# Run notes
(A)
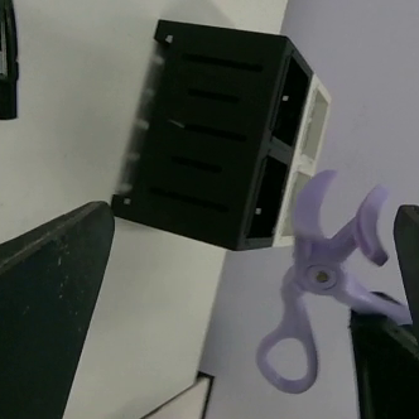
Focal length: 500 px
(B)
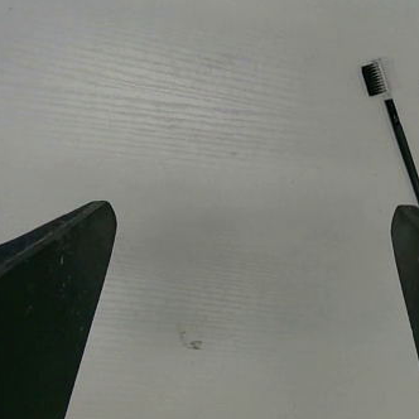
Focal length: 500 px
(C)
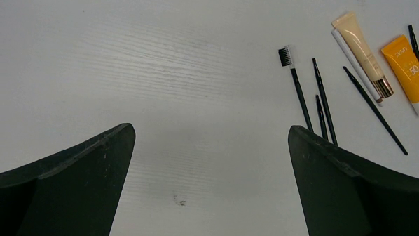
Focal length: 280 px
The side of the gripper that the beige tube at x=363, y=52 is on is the right.
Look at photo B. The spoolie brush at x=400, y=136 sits 22.6 cm from the gripper's fingertips.
